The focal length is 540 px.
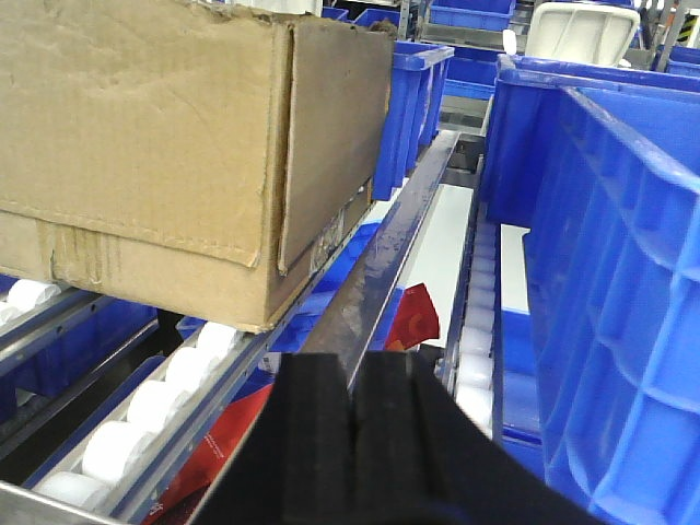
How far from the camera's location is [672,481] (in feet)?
0.703

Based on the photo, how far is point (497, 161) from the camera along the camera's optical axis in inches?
24.98

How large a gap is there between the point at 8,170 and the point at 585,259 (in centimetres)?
36.3

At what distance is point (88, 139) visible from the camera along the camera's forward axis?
1.089 feet

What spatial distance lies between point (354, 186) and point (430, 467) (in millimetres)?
471

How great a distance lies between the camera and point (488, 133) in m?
0.665

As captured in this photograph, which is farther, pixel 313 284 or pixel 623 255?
pixel 313 284

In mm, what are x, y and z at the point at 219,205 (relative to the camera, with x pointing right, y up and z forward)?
(-78, 24, 325)

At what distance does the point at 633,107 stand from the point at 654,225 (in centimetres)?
39.0

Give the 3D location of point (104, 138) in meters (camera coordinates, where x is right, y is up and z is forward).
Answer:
(-0.148, 0.065, 0.329)

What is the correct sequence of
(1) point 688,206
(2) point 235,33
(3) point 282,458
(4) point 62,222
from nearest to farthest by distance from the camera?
(3) point 282,458 < (1) point 688,206 < (2) point 235,33 < (4) point 62,222

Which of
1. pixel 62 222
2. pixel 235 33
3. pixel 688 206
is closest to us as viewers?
pixel 688 206

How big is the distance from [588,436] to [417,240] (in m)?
0.298

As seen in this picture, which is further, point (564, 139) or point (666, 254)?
point (564, 139)

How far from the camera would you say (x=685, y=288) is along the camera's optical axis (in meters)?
0.192

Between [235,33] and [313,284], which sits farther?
[313,284]

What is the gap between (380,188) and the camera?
65.3 cm

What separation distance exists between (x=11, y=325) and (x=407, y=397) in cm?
35.1

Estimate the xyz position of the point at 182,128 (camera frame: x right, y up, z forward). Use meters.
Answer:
(-0.097, 0.068, 0.314)

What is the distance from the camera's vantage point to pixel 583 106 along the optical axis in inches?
15.25

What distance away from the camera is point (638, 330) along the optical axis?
217 millimetres

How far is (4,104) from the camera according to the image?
1.102 feet

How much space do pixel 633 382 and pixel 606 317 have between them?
0.122ft
